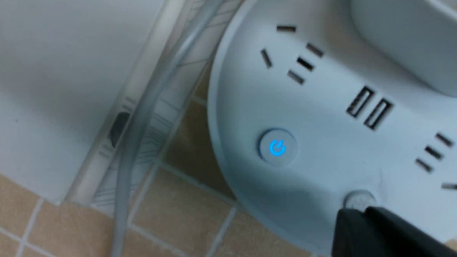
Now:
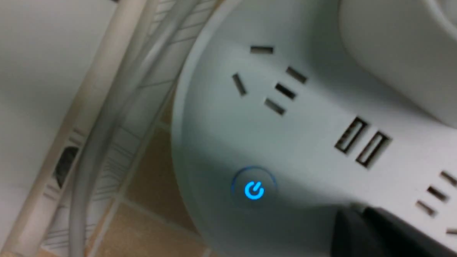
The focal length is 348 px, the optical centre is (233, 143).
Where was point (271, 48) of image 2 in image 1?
[294, 28]
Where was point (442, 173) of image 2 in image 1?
[437, 135]
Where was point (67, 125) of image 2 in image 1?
[123, 92]
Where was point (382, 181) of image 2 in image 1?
[386, 141]
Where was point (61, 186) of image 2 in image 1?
[114, 146]
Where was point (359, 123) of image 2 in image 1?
[367, 92]
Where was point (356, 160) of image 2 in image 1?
[364, 123]
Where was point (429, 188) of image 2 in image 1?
[427, 148]
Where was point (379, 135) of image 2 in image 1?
[384, 102]
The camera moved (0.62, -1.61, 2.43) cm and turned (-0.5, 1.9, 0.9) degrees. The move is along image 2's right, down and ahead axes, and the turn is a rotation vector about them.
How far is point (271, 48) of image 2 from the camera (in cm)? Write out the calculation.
In image 1: (294, 28)
Lens distortion: small
Corrected for the turn = (294, 28) rotated by (0.5, -1.9, -0.9) degrees = (281, 24)
Shift in y = 24 - 48 = -24 px
Pixels from centre = 24 - 143 = -119 px
Depth = (focal length * move down - pixels from centre * move ahead) / shift = (348 * (-1.61) - (-119) * 2.43) / (-24) = (-560.28 - (-289.17)) / (-24) = -271.11 / (-24) = 11.3 cm
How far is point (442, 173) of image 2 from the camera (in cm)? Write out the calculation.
In image 1: (437, 135)
Lens distortion: small
Corrected for the turn = (437, 135) rotated by (0.5, -1.9, -0.9) degrees = (422, 129)
Shift in y = 129 - 173 = -44 px
Pixels from centre = 129 - 143 = -14 px
Depth = (focal length * move down - pixels from centre * move ahead) / shift = (348 * (-1.61) - (-14) * 2.43) / (-44) = (-560.28 - (-34.02)) / (-44) = -526.26 / (-44) = 12.0 cm
